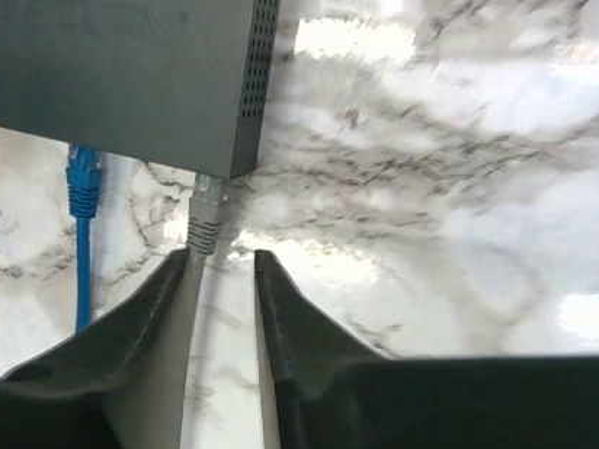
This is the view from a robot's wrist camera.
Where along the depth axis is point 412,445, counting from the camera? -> 0.035 meters.
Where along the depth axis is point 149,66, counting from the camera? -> 0.201 meters.
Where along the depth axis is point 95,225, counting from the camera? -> 0.254 meters.
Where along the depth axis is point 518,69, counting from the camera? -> 0.190 meters.
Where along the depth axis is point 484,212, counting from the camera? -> 0.203 meters.
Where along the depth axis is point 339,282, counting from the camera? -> 0.225 meters.
